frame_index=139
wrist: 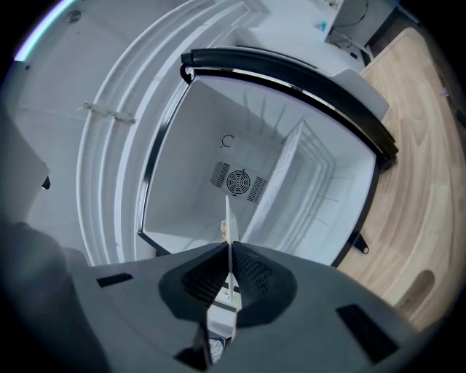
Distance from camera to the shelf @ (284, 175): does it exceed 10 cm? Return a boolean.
True
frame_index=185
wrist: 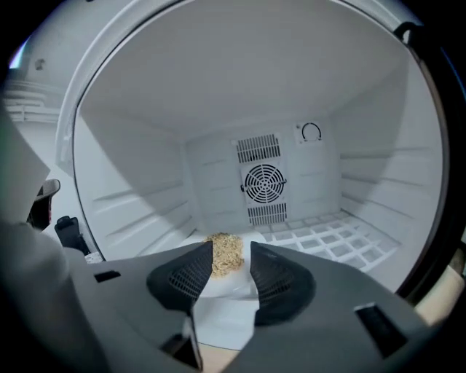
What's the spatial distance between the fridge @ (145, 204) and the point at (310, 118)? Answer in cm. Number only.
33.8
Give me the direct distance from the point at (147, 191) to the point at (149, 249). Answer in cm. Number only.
8.4
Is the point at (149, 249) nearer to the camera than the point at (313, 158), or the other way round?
point at (149, 249)
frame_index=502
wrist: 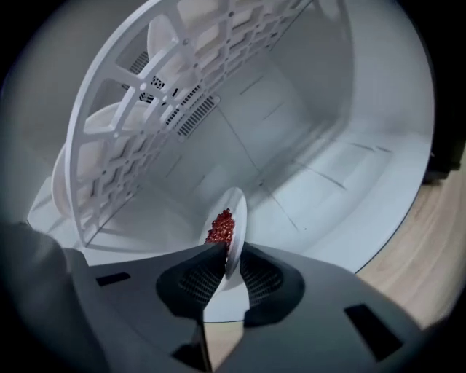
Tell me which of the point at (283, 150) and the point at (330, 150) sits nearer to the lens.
point at (330, 150)
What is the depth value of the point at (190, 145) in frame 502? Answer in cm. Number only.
18.3
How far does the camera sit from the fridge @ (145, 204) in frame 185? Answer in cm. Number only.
13.3
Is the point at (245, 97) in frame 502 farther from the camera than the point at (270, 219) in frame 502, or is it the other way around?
point at (245, 97) in frame 502
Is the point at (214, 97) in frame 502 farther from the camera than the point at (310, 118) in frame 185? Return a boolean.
False
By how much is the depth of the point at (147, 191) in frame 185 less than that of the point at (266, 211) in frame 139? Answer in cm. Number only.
6.0
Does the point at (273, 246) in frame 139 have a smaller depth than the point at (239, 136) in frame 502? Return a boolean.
False
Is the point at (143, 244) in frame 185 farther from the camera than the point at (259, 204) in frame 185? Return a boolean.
False
